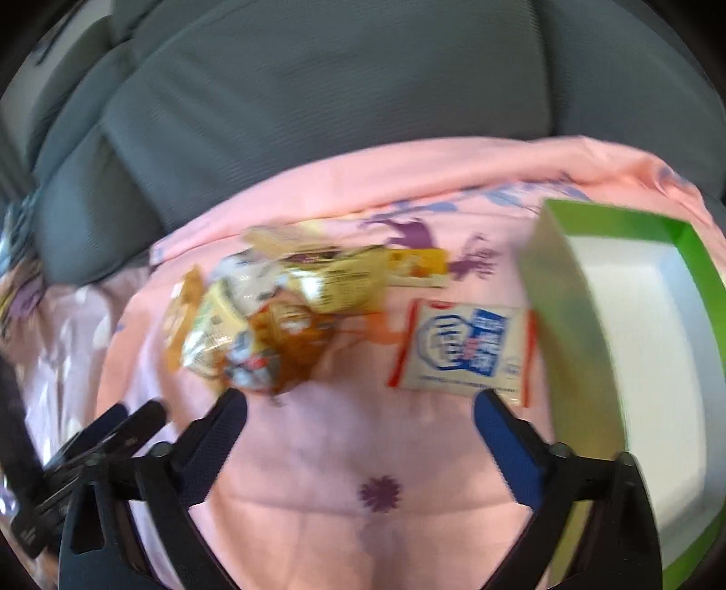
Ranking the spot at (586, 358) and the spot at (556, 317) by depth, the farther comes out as the spot at (556, 317).
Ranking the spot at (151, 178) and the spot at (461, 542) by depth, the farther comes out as the spot at (151, 178).
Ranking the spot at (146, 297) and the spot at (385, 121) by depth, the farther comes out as the spot at (146, 297).
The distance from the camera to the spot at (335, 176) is 289 mm.
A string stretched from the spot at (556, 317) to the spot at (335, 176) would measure 260 mm.
